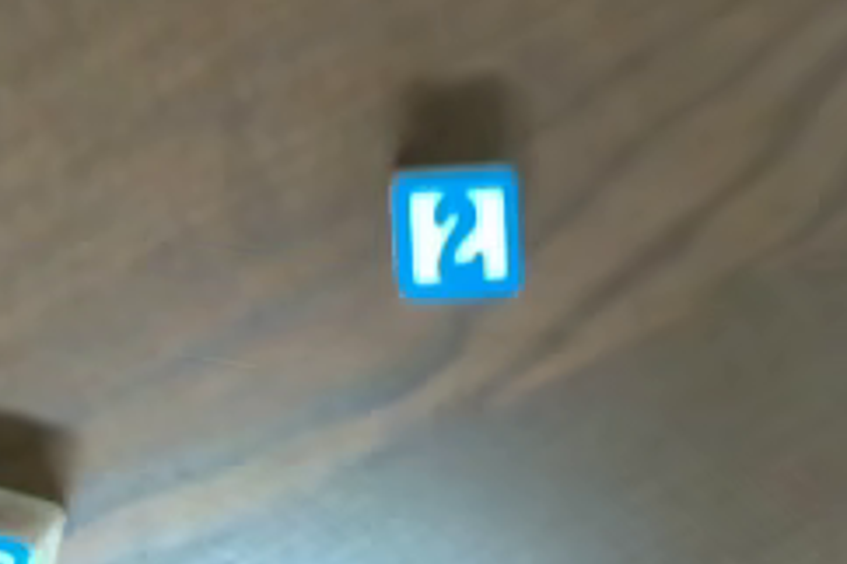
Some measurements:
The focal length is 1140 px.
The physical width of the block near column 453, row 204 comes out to 3.1 cm.
